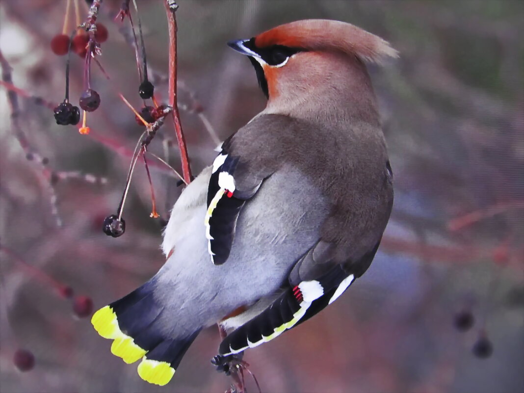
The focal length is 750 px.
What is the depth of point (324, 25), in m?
0.304
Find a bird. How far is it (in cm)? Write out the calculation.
Position in the image: (270, 205)
Edge pixels: (160, 383), (375, 35)
Apparent size = sqrt((375 - 160)^2 + (383 - 35)^2) = 409 px
Physical size: about 16.0 cm
Depth = focal length * physical size / apparent size = 750 * 16.0 / 409 = 29.3 cm
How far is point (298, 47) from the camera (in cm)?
30.2
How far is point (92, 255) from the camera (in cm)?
32.8
